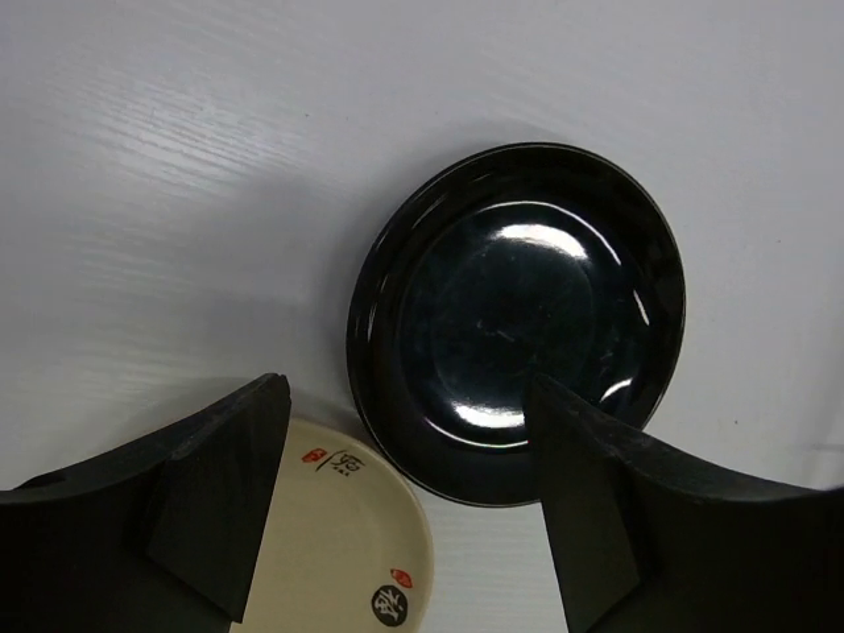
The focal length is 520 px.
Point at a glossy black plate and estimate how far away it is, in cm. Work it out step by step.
Pixel: (529, 263)
Edge pixels: (364, 421), (662, 217)
Apparent span = sqrt((662 - 364)**2 + (421 - 217)**2) = 361 px
True span ~ 14.4 cm
Distance from the camera = focal length * true span / apparent span = 520 * 14.4 / 361 = 20.7 cm
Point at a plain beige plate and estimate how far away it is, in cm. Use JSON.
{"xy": [347, 547], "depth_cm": 21.2}
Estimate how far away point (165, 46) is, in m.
0.161
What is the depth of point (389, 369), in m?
0.194
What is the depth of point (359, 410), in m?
0.190
